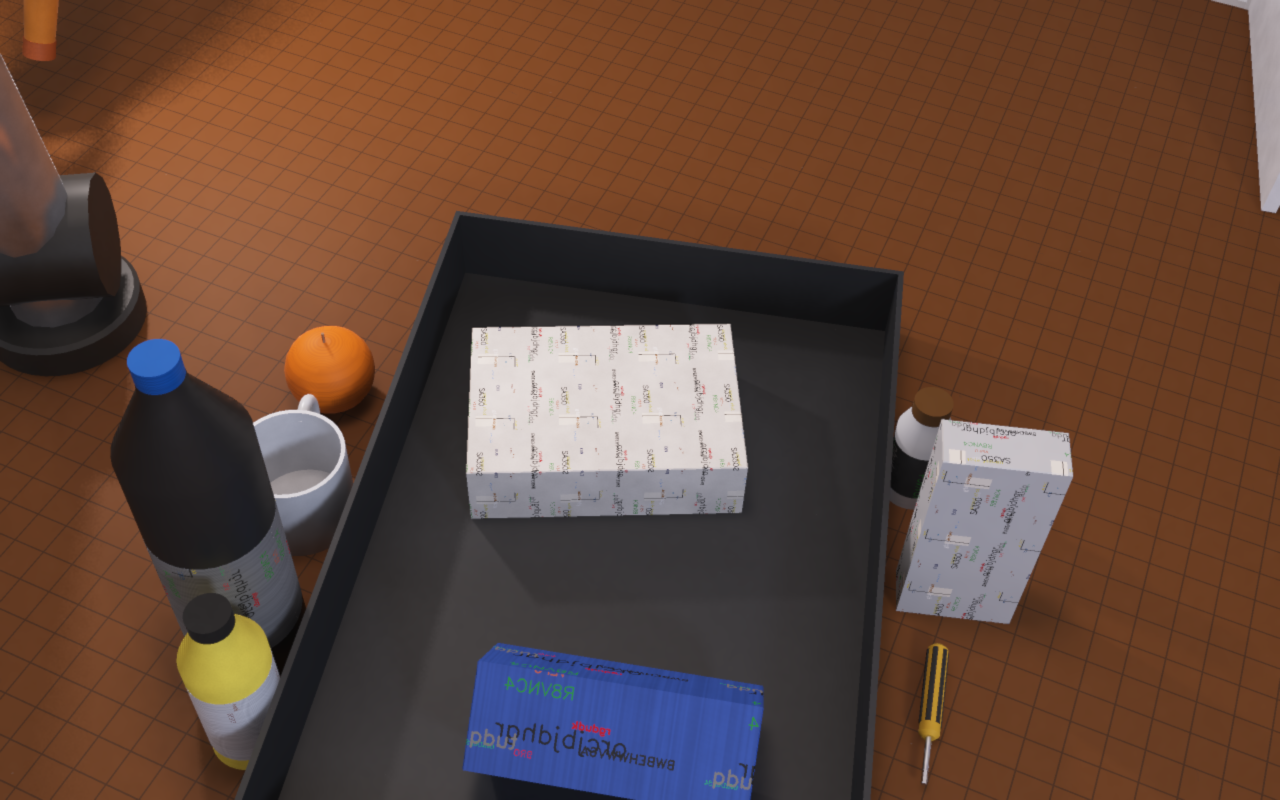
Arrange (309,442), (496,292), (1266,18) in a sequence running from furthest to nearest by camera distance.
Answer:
(1266,18)
(496,292)
(309,442)

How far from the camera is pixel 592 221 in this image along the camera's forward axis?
4.466 ft

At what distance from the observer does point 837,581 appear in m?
1.10

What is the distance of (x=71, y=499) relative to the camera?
113.0 cm

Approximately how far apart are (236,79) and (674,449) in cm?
70.9

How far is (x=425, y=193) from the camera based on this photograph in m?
1.38

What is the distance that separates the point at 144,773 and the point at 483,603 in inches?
10.51

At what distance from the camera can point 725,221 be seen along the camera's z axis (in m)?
1.37

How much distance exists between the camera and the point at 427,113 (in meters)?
1.46

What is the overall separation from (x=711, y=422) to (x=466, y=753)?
335 millimetres

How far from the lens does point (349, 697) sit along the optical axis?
1.02 meters

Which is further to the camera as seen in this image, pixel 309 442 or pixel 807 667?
pixel 309 442

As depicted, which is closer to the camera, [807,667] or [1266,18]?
[807,667]

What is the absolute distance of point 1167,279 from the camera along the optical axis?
1.33m

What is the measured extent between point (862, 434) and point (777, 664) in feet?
0.79

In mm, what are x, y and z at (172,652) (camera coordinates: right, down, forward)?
(-348, 188, 1043)

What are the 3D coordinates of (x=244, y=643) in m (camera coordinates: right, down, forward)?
(-0.254, 0.156, 0.901)

